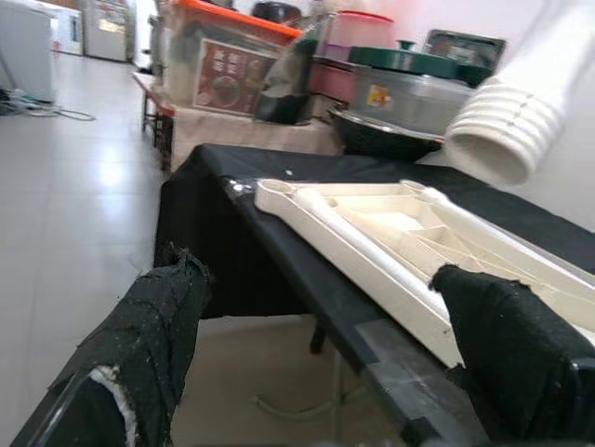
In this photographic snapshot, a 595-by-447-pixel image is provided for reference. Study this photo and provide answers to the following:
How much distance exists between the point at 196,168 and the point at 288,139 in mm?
493

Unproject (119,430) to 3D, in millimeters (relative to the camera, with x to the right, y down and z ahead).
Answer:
(-29, 33, 61)

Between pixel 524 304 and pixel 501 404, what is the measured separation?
0.02m

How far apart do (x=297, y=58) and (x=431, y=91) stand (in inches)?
17.08

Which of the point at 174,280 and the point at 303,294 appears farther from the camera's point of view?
the point at 303,294

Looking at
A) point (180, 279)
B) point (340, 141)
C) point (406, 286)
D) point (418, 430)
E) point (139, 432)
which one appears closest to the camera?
point (139, 432)

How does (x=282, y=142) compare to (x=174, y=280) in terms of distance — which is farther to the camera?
(x=282, y=142)

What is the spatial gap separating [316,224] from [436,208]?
0.28 meters

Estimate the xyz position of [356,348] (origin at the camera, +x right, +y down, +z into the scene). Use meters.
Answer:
(0.050, 0.111, 0.345)

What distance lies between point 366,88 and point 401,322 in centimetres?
85.0

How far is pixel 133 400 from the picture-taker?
0.207ft

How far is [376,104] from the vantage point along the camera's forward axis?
41.33 inches

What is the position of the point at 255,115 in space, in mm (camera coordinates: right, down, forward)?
(-137, -322, 1122)

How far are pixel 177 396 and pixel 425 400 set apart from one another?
11.10 inches

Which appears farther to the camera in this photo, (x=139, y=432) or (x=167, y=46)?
(x=167, y=46)

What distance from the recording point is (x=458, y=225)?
62.7 centimetres

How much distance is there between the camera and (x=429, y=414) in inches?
11.57

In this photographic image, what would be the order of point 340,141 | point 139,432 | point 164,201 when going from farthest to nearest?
point 340,141 > point 164,201 > point 139,432

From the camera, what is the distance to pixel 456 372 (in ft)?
0.29

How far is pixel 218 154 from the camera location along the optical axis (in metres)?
0.73

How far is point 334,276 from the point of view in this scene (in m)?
0.45

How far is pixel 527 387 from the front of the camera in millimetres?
69

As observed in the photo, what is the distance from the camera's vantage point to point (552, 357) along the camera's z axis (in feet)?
0.21
